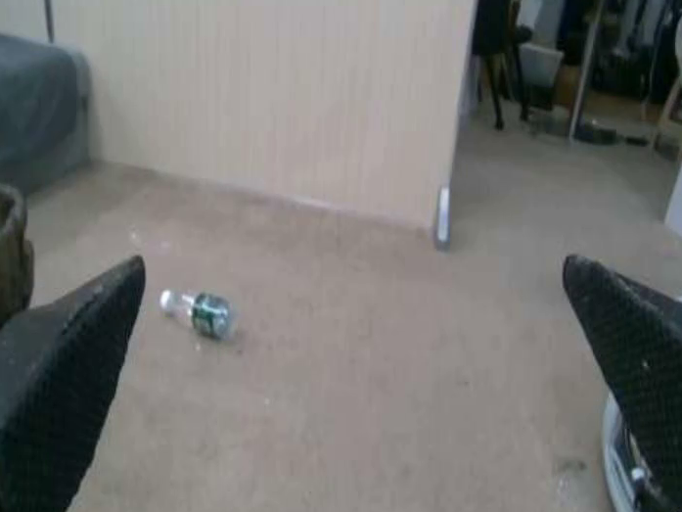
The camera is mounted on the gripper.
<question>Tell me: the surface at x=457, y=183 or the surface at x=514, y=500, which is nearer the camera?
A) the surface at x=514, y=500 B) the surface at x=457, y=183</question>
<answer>A</answer>
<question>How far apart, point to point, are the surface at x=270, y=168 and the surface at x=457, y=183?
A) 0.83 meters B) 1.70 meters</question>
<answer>A</answer>
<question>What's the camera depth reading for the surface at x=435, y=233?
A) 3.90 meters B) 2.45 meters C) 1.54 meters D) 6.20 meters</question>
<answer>C</answer>
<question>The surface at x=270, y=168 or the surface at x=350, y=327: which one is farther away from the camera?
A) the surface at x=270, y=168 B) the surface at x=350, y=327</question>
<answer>A</answer>
